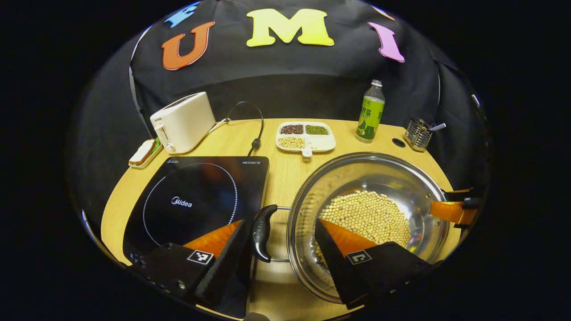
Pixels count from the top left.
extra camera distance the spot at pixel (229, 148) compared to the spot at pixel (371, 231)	19.2 centimetres
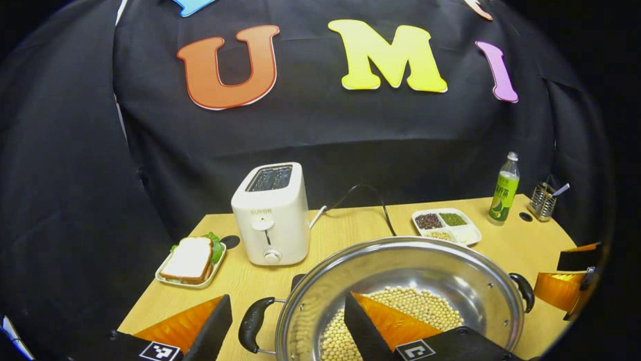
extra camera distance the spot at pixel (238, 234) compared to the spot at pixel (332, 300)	24.9 centimetres
